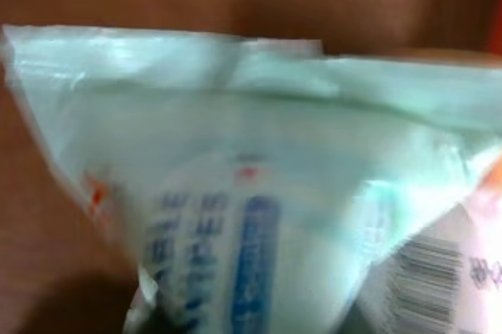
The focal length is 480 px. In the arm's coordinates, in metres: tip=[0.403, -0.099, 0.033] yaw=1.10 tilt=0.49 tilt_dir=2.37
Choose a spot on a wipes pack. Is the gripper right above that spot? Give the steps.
Wipes pack: at (258, 175)
Where the gripper would land: (253, 285)
Error right in the image ≈ -0.002 m
Error up in the image ≈ 0.024 m
Image right, in the arm's axes = (cos(yaw), sin(yaw)) = (cos(1.10), sin(1.10)) = (0.454, 0.891)
Image up, in the arm's axes = (-sin(yaw), cos(yaw)) = (-0.891, 0.454)
Move = error right * image right + error up * image up = -0.002 * (0.454, 0.891) + 0.024 * (-0.891, 0.454) = (-0.022, 0.009) m
New position = tip + move = (0.403, -0.099) + (-0.022, 0.009) = (0.381, -0.090) m
Distance to move = sqrt((-0.022)^2 + 0.009^2) = 0.024 m
Lined up (within 0.02 m)? 0.024 >= 0.02, so no
